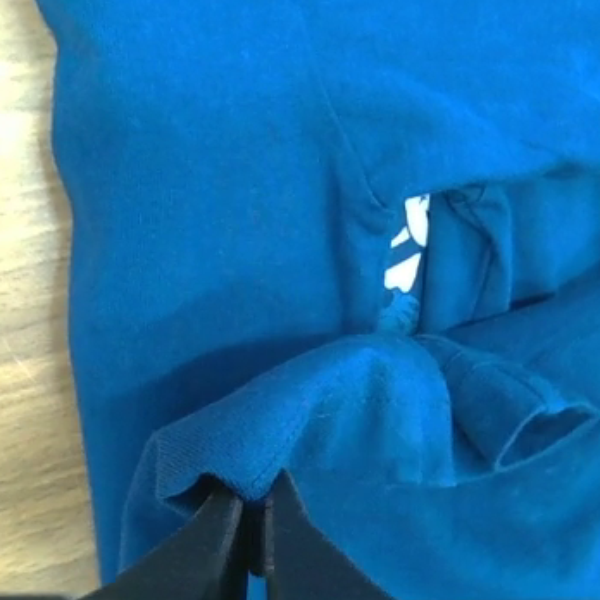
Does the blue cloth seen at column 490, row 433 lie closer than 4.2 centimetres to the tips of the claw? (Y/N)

N

